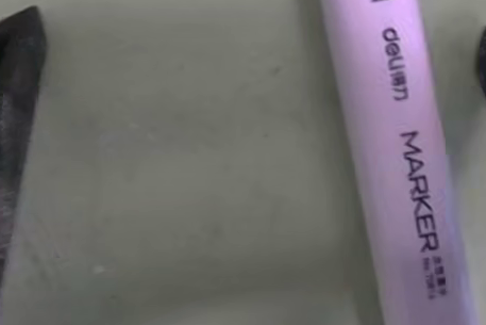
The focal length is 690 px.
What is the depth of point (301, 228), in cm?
13.1
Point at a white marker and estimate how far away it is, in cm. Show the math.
Pixel: (392, 102)
Edges: (337, 87), (431, 68)
Size in pixels = sqrt((431 - 337)^2 + (87 - 68)^2) = 96 px
True size ≈ 1.6 cm
Depth = focal length * true size / size in pixels = 690 * 1.6 / 96 = 11.5 cm
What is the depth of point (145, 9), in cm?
12.6
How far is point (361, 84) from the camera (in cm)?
11.5
